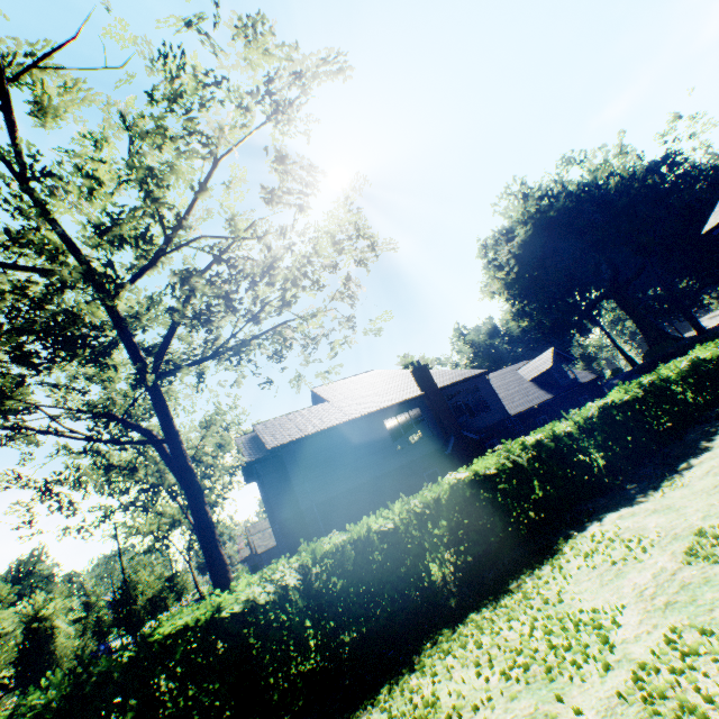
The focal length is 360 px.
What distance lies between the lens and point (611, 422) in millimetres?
13453

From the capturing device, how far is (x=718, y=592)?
4.58 m

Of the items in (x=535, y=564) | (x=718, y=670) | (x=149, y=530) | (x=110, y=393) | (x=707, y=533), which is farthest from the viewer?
(x=149, y=530)

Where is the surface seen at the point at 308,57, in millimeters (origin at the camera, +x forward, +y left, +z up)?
(8820, 1254, 7401)

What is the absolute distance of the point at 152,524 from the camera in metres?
47.3

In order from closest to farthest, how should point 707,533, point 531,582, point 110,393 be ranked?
point 707,533 < point 531,582 < point 110,393

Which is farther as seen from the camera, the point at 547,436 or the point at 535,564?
the point at 547,436

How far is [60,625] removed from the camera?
17.3 m

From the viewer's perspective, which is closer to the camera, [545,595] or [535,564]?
[545,595]

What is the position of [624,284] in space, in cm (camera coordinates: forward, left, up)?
(5006, -3684, 1040)

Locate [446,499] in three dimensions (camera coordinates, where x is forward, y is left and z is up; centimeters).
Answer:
(1006, -244, -391)

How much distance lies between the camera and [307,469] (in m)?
18.9

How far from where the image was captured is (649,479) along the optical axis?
1108 centimetres

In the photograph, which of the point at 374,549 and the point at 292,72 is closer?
the point at 292,72

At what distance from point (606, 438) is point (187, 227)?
1483 centimetres

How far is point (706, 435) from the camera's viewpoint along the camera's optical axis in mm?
12148

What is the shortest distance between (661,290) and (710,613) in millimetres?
69904

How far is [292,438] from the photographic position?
63.3 feet

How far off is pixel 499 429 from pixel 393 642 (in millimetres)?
18289

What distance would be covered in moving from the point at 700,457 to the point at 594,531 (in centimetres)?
524

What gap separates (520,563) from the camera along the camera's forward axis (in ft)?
27.7

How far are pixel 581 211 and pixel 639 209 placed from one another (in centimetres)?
1295

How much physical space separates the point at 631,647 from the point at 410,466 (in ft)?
54.3
